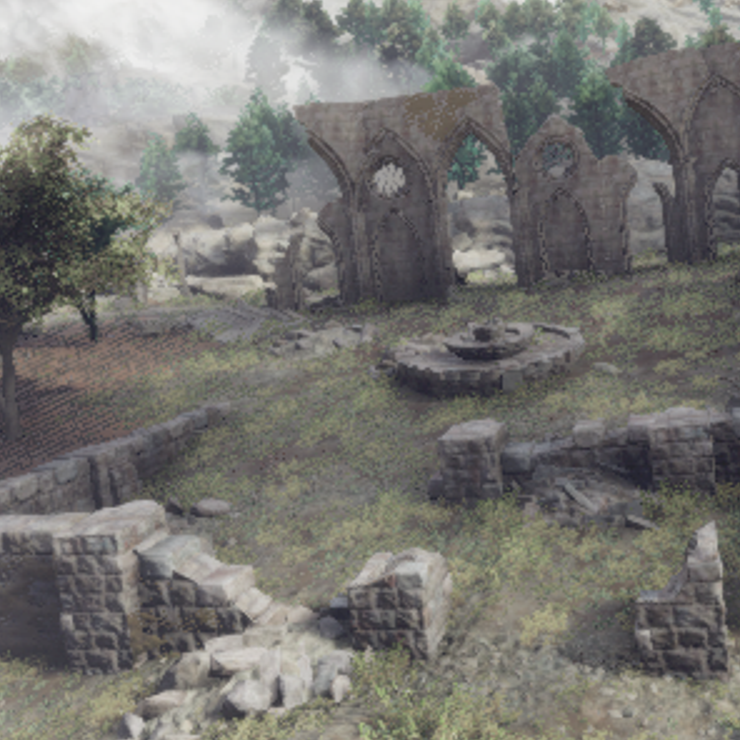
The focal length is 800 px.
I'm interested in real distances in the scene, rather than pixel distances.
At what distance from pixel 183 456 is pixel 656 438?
13.9m

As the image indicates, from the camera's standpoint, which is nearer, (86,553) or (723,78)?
(86,553)

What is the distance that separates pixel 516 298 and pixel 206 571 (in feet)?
66.7

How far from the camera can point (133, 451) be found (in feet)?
75.4

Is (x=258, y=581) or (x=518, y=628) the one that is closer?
(x=518, y=628)

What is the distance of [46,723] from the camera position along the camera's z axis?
1517cm

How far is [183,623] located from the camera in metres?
15.6

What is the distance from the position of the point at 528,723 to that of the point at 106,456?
13802mm

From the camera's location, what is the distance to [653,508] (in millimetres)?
16058

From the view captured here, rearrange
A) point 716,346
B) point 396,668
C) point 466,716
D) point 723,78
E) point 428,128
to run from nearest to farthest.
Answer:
1. point 466,716
2. point 396,668
3. point 716,346
4. point 723,78
5. point 428,128

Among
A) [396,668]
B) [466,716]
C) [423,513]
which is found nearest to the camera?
[466,716]

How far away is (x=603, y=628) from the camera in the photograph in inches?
525

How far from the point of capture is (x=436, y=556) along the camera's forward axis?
14.1 m

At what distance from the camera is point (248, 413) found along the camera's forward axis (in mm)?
27096

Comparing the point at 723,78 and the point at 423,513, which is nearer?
the point at 423,513

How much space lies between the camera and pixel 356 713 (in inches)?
487

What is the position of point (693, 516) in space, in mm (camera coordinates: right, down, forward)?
(6477, 2918, 15580)

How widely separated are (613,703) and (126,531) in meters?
8.74

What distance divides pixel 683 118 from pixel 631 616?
27.2 meters

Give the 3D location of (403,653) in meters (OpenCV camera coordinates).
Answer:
(0.67, 4.42, 13.63)

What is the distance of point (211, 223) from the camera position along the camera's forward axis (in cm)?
6914

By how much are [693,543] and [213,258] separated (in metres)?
52.3

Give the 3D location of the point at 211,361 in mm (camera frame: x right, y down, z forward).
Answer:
(-5745, -554, 32563)
